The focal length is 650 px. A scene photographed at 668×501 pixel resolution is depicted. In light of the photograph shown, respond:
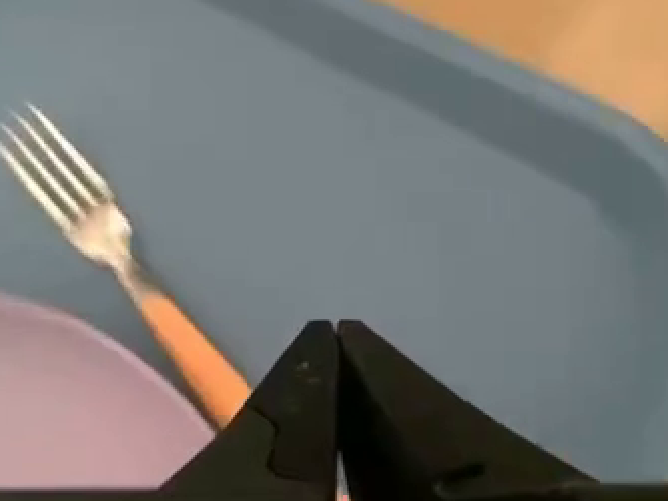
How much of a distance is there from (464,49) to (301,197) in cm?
7.6

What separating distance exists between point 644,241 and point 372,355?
0.15m

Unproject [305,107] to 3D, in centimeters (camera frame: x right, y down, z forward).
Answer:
(-1.1, -5.5, 24.7)

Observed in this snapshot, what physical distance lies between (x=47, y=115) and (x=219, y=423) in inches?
5.90

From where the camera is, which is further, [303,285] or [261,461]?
[303,285]

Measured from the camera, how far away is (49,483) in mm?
212

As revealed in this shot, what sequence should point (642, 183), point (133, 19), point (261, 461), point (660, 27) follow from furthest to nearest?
point (133, 19)
point (660, 27)
point (642, 183)
point (261, 461)

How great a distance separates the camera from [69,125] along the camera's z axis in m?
0.26

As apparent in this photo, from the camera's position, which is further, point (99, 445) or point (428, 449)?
point (99, 445)

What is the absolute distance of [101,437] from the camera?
0.21 metres

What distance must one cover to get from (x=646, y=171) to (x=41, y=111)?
23.0 cm

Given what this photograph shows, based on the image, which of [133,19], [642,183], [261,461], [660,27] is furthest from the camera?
[133,19]

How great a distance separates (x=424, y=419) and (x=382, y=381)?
0.01 m

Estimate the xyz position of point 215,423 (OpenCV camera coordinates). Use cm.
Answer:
(-4.0, 5.8, 21.4)

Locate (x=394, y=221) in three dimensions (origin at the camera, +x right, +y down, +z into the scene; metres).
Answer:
(0.020, -0.010, 0.229)

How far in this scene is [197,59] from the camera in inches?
10.24

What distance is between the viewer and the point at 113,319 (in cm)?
23.1

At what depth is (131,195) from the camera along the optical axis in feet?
0.81

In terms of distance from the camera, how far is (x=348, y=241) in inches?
9.00

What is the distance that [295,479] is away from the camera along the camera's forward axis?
0.187ft

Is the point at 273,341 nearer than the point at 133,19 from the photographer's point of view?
Yes

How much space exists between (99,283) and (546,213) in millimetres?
161

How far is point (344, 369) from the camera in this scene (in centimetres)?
8.5
